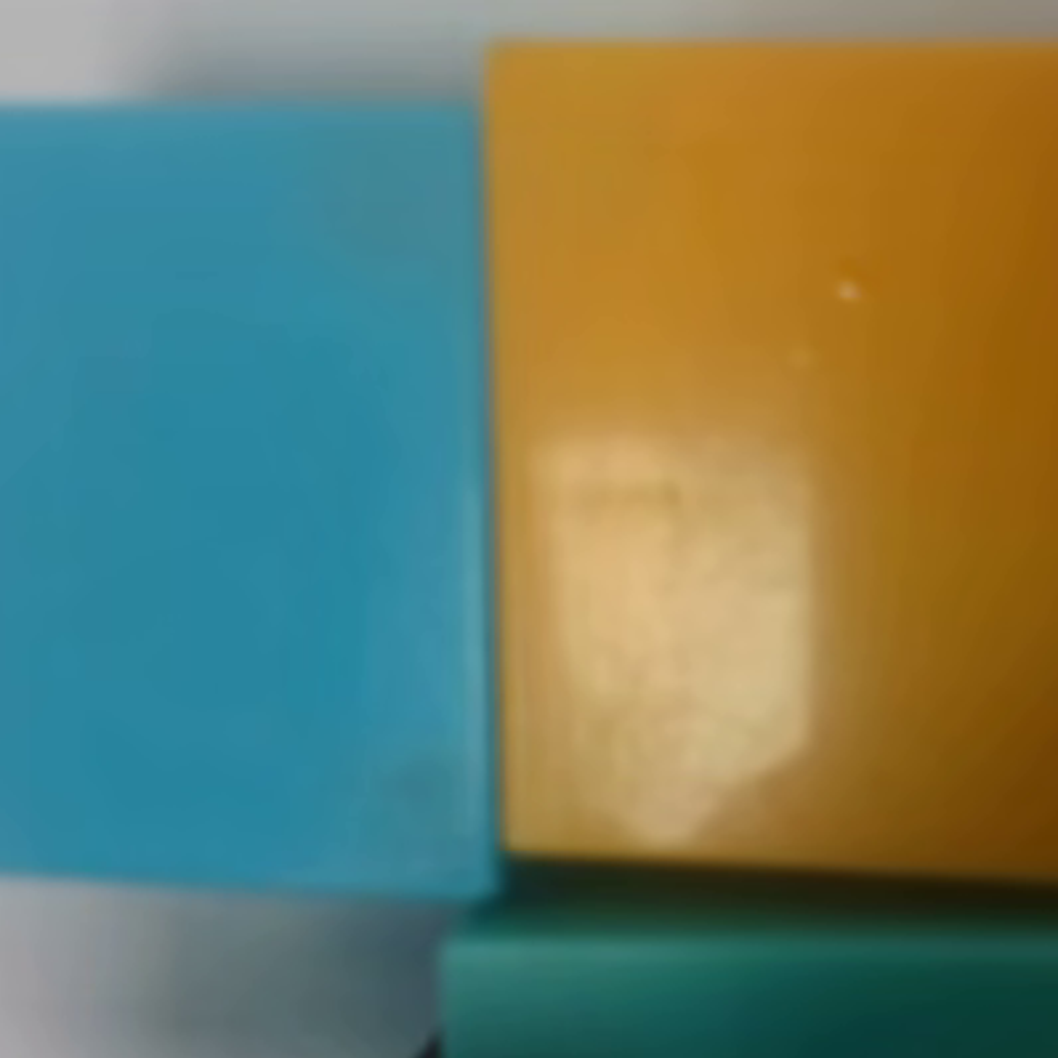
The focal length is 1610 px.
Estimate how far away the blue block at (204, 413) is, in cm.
7.9
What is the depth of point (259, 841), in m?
0.08
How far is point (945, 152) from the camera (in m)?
0.07
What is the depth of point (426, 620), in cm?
8.0
